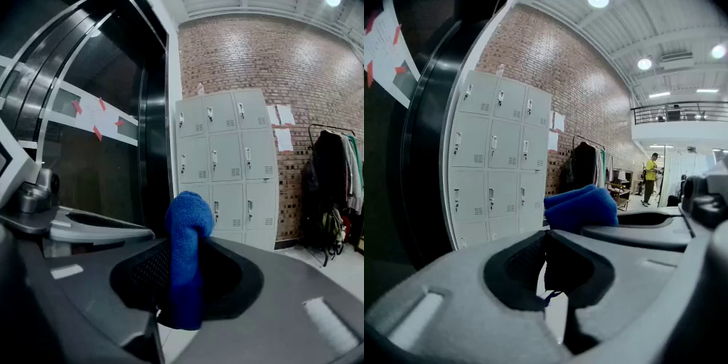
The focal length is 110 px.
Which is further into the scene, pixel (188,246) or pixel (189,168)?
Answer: Pixel (189,168)
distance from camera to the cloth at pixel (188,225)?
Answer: Around 8.4 cm
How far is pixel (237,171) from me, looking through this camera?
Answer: Around 89.0 cm
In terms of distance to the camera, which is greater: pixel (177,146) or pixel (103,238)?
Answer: Pixel (177,146)
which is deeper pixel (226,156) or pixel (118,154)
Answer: Pixel (226,156)
